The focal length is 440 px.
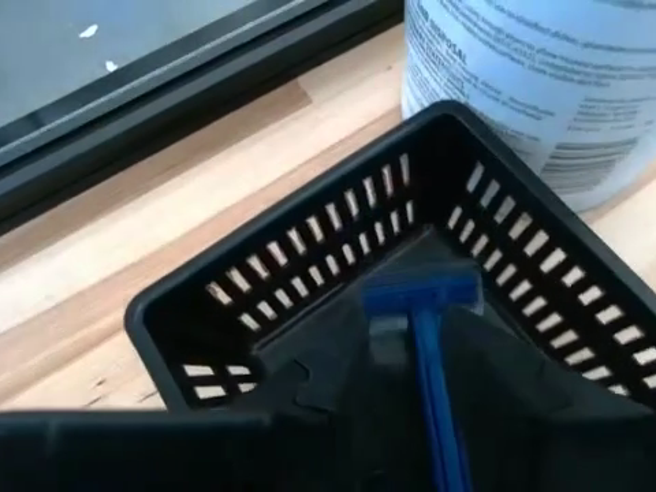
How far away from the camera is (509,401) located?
68mm

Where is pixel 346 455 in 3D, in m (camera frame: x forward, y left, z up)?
(0.083, -0.004, -0.039)

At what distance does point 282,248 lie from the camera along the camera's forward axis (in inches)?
5.18

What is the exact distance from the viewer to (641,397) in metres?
0.117

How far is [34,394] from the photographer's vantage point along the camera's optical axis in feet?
0.550

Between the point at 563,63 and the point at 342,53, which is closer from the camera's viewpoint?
the point at 563,63

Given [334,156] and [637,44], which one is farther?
[334,156]

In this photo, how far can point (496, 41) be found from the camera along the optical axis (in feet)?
0.345

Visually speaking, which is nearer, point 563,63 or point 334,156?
point 563,63

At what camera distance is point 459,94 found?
129 millimetres

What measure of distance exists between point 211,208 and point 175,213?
15 millimetres

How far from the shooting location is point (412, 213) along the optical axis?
0.161 m

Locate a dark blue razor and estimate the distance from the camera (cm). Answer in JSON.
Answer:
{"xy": [425, 357], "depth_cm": 13.9}

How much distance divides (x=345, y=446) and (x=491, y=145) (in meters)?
0.088

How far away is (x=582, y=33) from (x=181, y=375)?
122mm

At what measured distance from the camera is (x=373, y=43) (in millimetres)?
206

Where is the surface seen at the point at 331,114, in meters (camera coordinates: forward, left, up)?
(0.195, -0.002, 0.058)

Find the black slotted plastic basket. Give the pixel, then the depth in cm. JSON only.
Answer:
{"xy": [335, 286], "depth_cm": 16.1}

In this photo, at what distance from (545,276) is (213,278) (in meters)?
0.097

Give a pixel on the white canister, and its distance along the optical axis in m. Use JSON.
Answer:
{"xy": [582, 69], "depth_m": 0.097}
